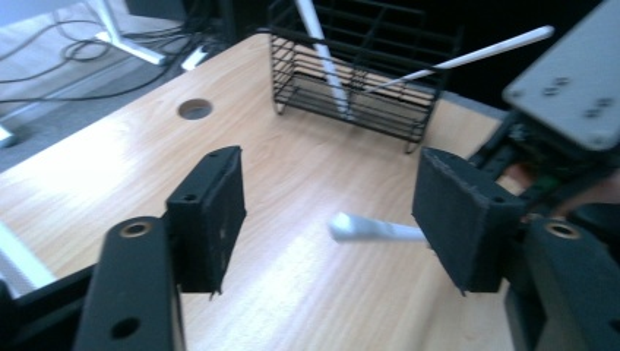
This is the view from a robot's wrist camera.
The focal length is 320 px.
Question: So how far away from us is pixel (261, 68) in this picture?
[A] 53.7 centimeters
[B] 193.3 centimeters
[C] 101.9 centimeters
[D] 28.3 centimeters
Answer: [A]

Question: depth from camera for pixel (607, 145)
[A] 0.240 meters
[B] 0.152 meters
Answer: [B]

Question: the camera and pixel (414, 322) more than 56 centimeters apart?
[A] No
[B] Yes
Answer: [A]

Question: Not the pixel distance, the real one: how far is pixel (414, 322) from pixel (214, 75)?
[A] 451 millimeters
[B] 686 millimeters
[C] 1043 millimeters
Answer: [A]

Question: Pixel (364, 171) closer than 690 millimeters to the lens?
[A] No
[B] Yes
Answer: [B]

